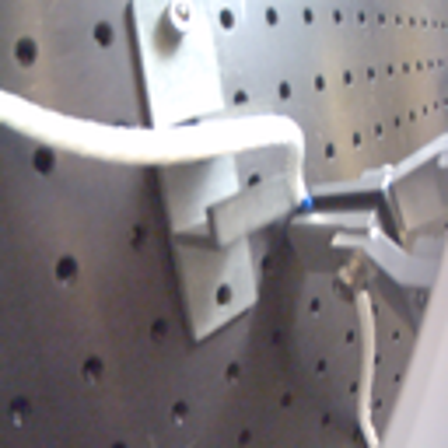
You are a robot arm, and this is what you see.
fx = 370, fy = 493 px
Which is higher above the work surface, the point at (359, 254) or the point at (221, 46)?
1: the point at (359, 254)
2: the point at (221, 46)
1

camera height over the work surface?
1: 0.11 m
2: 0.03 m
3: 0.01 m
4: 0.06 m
1

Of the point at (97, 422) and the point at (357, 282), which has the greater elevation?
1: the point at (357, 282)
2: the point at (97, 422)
1

